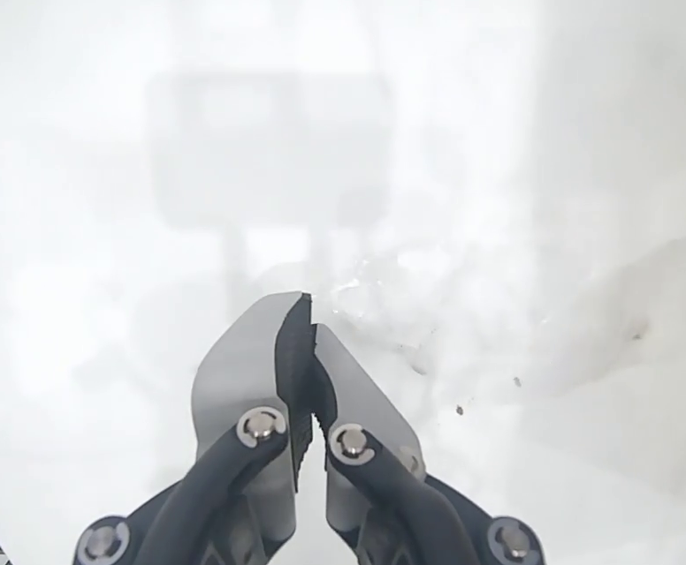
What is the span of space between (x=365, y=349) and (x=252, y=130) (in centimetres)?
7.7

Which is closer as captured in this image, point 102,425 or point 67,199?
point 67,199

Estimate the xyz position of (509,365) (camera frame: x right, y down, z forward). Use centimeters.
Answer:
(6.0, 3.0, 15.3)

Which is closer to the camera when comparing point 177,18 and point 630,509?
point 177,18

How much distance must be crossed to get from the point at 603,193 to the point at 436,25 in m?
0.071

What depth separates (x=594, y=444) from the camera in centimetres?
16.9

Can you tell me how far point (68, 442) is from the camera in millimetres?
144

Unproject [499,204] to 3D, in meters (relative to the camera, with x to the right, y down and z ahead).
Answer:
(0.047, -0.023, 0.134)

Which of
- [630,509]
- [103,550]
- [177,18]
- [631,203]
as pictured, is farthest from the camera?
[630,509]

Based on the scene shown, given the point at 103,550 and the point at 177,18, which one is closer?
the point at 103,550

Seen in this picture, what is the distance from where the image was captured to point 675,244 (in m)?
0.144

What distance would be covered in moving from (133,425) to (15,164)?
92mm

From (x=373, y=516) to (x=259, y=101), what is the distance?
0.106 meters

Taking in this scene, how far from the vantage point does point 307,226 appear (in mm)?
130

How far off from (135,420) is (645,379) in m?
0.191

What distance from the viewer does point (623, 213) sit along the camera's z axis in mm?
139

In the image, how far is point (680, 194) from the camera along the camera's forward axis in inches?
5.46

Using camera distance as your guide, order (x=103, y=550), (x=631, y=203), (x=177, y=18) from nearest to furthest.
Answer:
1. (x=103, y=550)
2. (x=177, y=18)
3. (x=631, y=203)

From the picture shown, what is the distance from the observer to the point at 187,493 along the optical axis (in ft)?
0.232

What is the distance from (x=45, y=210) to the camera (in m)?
0.119

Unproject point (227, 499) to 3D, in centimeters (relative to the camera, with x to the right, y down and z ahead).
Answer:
(-2.1, 3.9, 7.2)

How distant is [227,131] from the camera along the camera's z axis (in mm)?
119

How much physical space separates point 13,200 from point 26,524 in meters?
0.136
